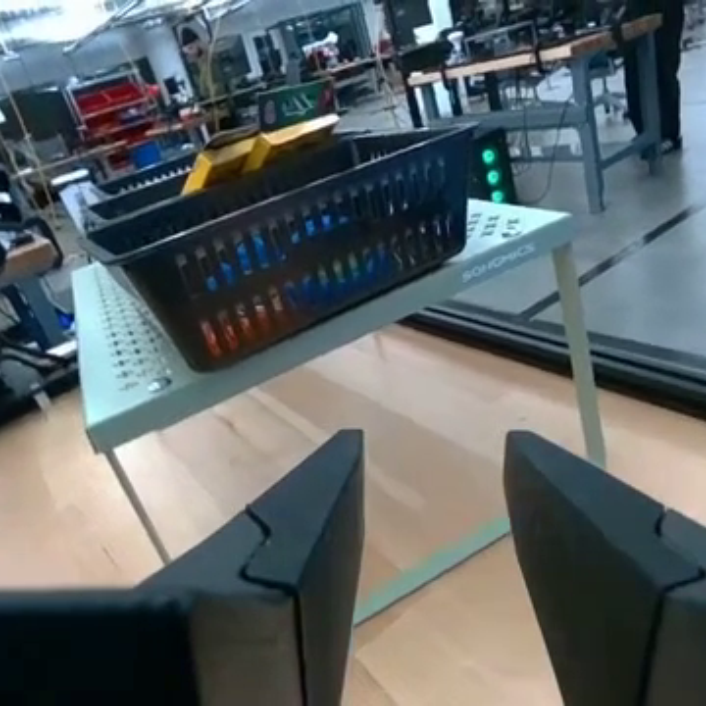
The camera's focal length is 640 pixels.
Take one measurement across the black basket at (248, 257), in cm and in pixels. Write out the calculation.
Physical size ≈ 13.6 cm
Edges: (145, 302), (466, 174)
Apparent size = √((466 - 145)² + (302 - 174)²) = 346 px
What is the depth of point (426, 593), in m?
0.321
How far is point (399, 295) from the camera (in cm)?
26.8
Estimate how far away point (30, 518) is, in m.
0.483
